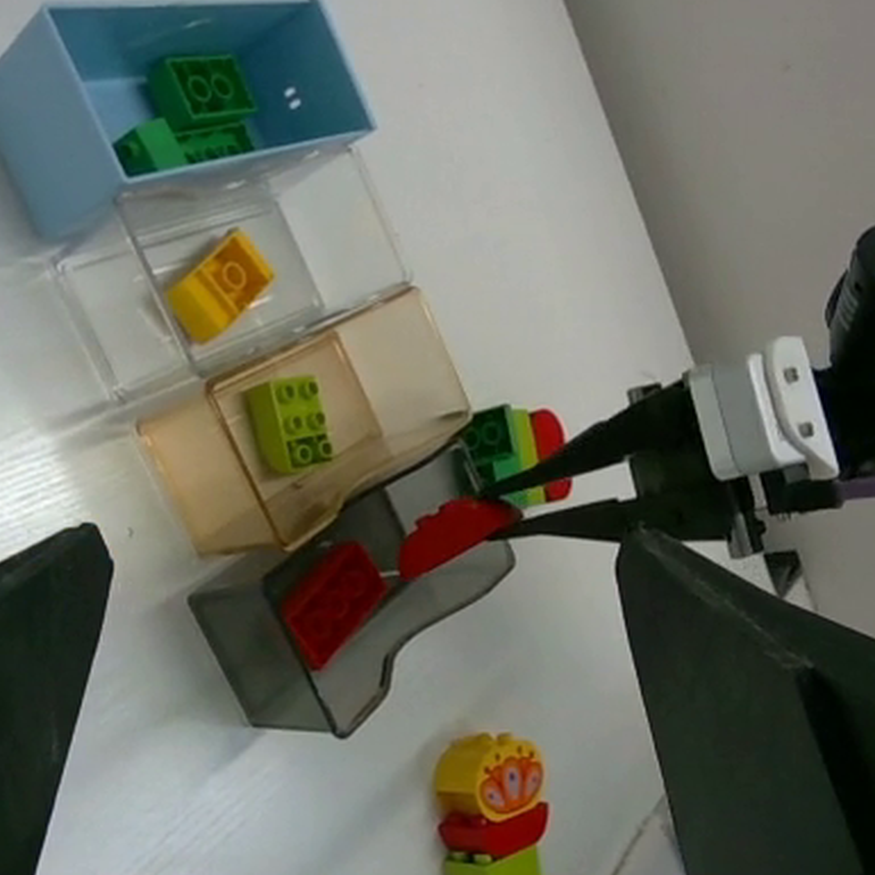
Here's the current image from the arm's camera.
Query: The yellow brick: how wide? (in mm) Format: JSON
Result: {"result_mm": 33}
Query: If I'm looking through this camera, how far away is the blue bin? (in mm) Format: JSON
Result: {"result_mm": 359}
Query: Tell me how far into the scene the yellow brick sits, measured from the camera. (in mm) Format: JSON
Result: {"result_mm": 440}
